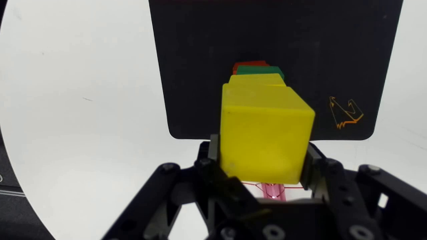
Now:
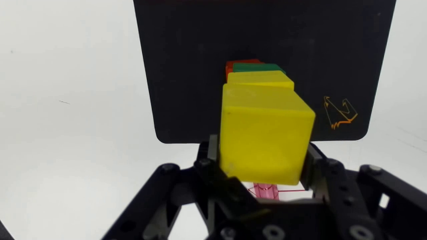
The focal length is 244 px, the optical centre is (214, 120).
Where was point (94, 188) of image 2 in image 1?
[112, 178]
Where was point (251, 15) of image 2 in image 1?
[258, 19]
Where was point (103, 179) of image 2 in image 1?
[121, 171]
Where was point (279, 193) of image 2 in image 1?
[285, 190]
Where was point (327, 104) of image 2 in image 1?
[332, 104]
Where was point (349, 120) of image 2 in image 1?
[354, 120]
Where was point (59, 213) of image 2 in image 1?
[81, 200]
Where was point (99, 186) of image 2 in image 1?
[116, 177]
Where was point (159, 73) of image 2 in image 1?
[172, 73]
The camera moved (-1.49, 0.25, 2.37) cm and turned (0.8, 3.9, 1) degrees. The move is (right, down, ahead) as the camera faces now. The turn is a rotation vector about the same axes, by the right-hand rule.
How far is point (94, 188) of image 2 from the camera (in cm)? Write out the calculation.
Same point in image 1: (112, 178)
Lens distortion: small
Without the rotation = (112, 178) rotated by (-0.8, -3.9, -1) degrees = (93, 185)
Parallax in y = 185 - 188 = -3 px, too small to triangulate
Depth by eye ~ 52.0 cm
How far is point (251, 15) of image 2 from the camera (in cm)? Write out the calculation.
Same point in image 1: (258, 19)
Lens distortion: small
Without the rotation = (258, 19) rotated by (-0.8, -3.9, -1) degrees = (239, 23)
Parallax in x = 239 - 251 = -12 px
Pixels from centre = 239 - 214 = 25 px
Depth = (focal length * move right - pixels from centre * move ahead) / parallax = (244 * (-1.49) - 25 * 2.37) / (-12) = (-363.56 - 59.25) / (-12) = -422.81 / (-12) = 35.2 cm
